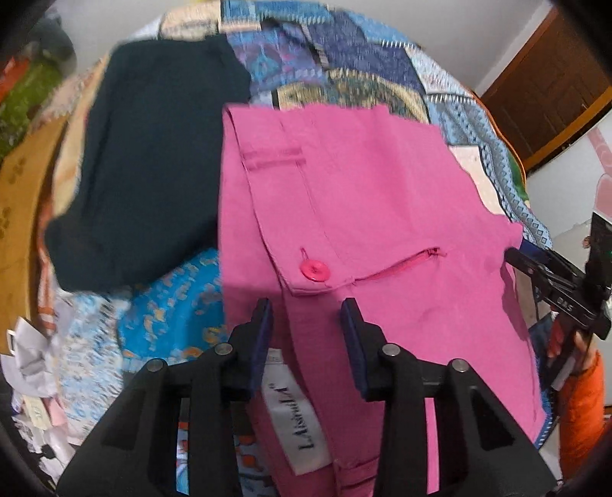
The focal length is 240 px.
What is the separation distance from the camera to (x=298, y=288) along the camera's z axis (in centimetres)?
12.6

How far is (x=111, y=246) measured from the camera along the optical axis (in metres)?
0.16

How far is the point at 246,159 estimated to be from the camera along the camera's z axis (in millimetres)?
158

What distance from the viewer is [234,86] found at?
19.7 centimetres

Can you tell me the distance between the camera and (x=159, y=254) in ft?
0.53

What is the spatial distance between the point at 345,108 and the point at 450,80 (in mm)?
339

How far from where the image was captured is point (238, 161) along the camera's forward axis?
0.16 meters

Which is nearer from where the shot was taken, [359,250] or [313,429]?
[313,429]

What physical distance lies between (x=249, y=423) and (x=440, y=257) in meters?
0.18

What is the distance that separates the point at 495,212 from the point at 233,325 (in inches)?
14.48

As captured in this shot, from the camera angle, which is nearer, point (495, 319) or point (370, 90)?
point (495, 319)

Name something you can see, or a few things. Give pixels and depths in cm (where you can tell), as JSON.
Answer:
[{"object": "brown board", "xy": [18, 213]}, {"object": "pink button", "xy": [314, 270], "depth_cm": 13.6}, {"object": "white brand label", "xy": [297, 424], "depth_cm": 8.3}, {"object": "dark garment", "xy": [153, 159], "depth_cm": 17.1}, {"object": "patchwork bedspread", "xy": [344, 56], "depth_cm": 33.8}, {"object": "pink pants", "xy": [362, 198], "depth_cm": 18.9}]

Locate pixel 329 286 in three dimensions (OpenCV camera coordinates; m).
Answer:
(0.013, 0.023, 0.134)

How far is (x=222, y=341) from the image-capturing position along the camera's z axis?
0.403 ft

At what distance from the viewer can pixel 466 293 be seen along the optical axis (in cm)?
17.9

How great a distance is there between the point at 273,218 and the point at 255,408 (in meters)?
0.11

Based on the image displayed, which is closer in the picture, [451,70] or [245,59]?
[245,59]

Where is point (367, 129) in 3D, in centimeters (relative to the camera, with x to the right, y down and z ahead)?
(6.5, -12.5, 22.3)
